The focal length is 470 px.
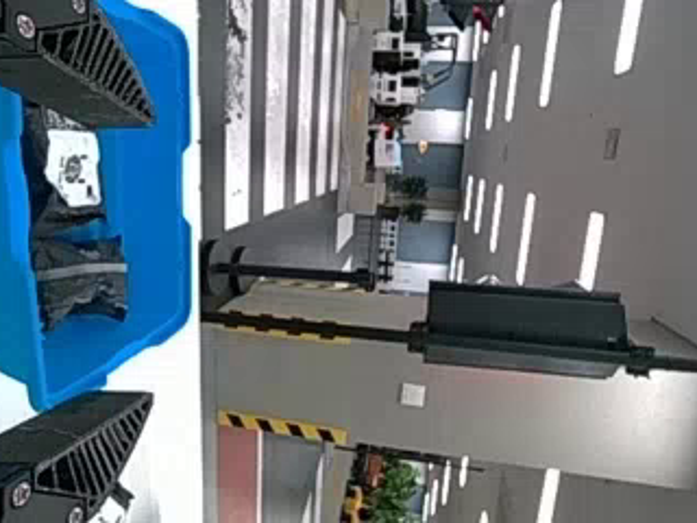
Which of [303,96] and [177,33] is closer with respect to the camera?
[177,33]

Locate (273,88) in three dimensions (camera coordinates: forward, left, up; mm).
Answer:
(3384, 548, 1257)

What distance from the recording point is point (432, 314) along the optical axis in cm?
182.2

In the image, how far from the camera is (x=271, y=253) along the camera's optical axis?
3761 millimetres

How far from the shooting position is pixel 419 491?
11.08 m

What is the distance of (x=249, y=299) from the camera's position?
117.51 inches

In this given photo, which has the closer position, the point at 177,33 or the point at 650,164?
the point at 177,33

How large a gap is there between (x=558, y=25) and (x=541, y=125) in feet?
4.14

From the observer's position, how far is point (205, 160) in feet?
7.98

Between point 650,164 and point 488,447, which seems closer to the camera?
point 488,447

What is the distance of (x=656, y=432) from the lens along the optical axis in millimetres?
2504

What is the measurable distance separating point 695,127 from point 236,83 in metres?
2.80

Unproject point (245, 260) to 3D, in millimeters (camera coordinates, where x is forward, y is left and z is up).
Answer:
(3155, 701, 7)

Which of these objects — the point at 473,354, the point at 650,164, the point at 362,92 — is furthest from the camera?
the point at 362,92

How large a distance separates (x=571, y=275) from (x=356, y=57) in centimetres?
455.2

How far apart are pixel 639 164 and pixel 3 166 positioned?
4186 mm

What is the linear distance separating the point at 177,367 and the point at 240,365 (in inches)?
84.83

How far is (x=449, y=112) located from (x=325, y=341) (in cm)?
1081.3

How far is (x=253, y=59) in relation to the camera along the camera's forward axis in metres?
2.94

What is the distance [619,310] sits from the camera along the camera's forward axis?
5.838ft

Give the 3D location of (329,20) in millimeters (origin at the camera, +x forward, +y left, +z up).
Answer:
(5033, 205, 2591)

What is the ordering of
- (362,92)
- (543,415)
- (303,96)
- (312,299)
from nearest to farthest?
(543,415)
(312,299)
(303,96)
(362,92)

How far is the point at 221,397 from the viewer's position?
2809mm
